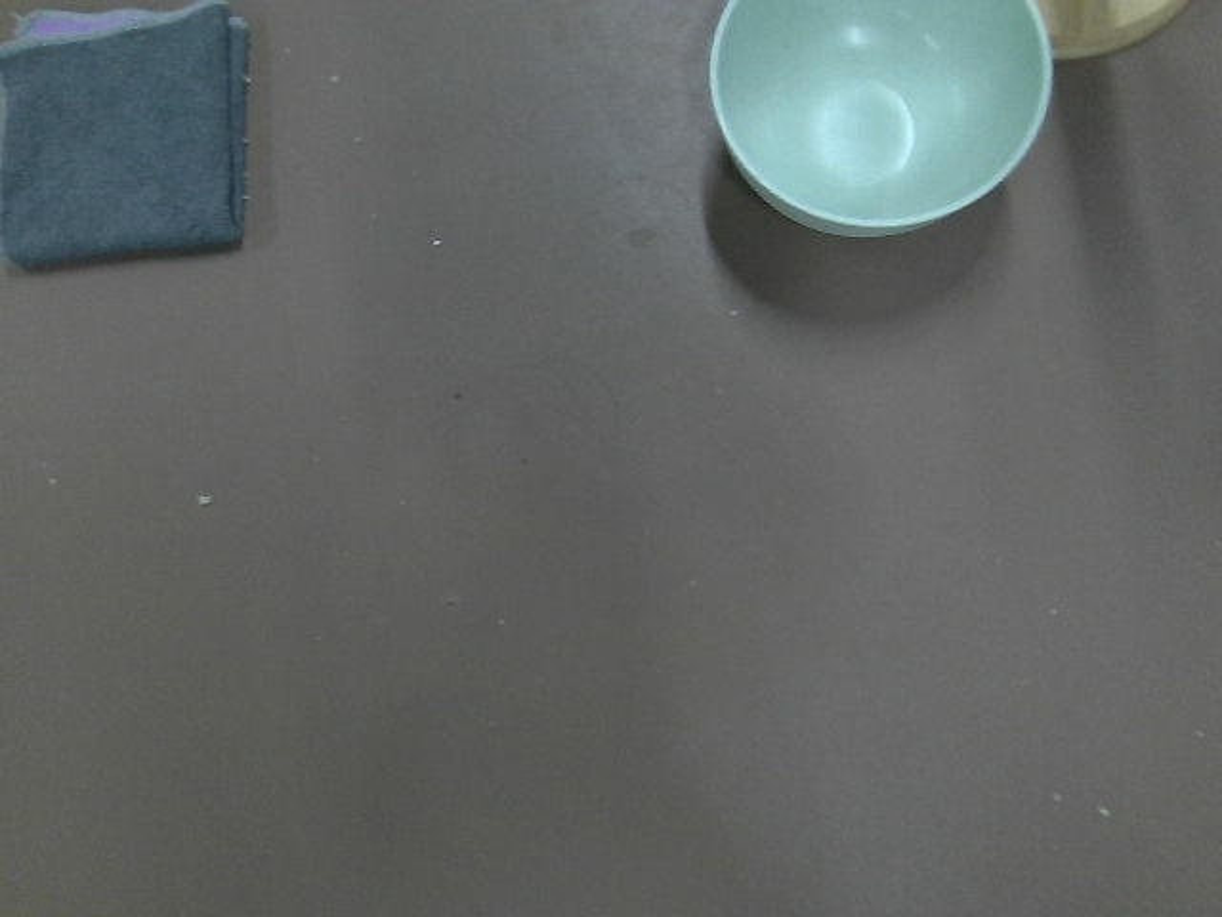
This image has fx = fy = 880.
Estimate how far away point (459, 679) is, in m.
0.392
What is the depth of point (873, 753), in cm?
37.2
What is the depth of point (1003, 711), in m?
0.371
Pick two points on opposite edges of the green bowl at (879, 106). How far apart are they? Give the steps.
True size ≈ 12.8 cm
Opposite edges: (716, 118), (1043, 118)
Size in pixels = 1043 - 716 = 327 px
